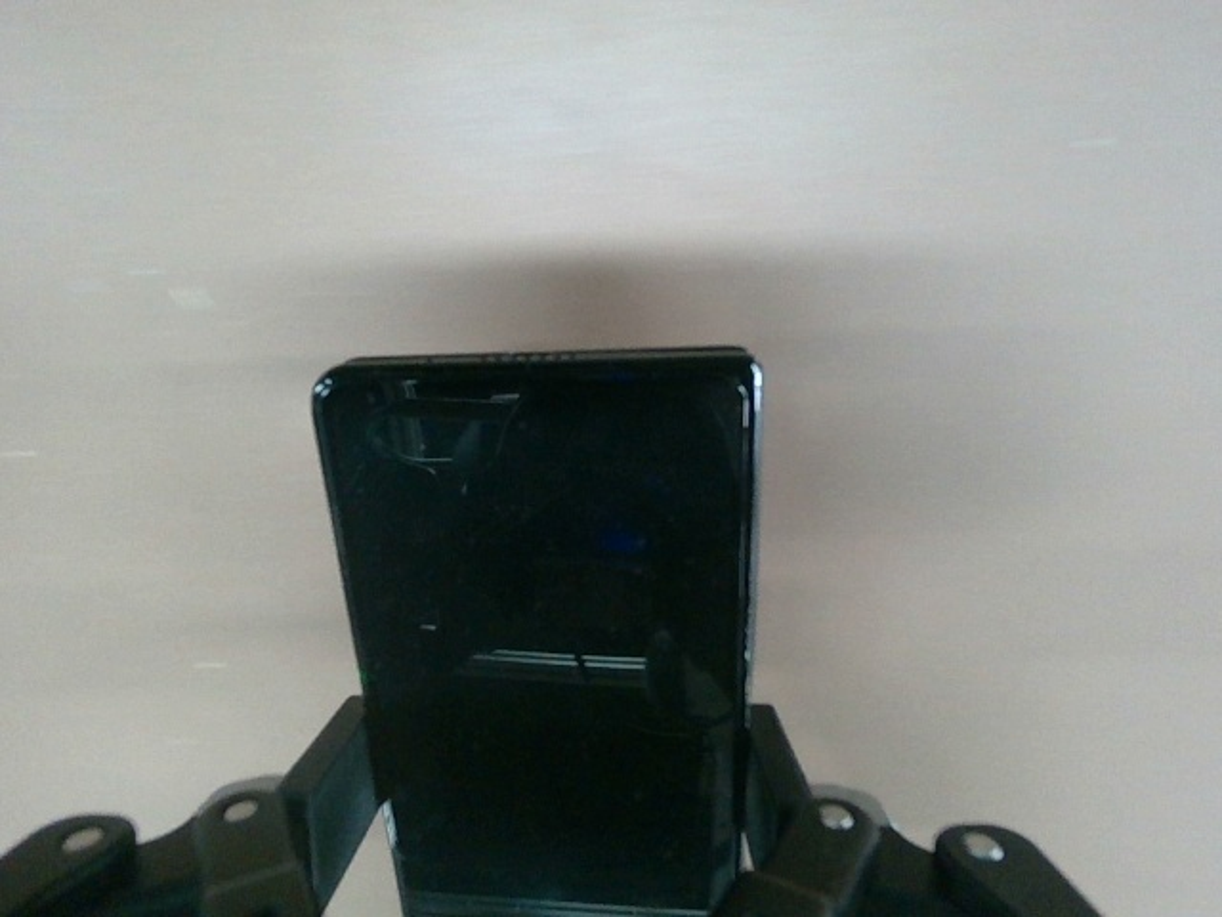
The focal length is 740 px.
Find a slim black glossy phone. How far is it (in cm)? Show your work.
Position in the image: (545, 511)
Opposite edges: (355, 634), (752, 629)
Apparent size = √((752 − 355)² + (634 − 629)²) = 397 px
True size ≈ 6.7 cm
Distance from the camera = focal length × true size ÷ apparent size = 740 × 6.7 ÷ 397 = 12.5 cm
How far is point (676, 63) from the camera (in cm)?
16.9
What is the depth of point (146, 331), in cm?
19.3
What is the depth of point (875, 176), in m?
0.18
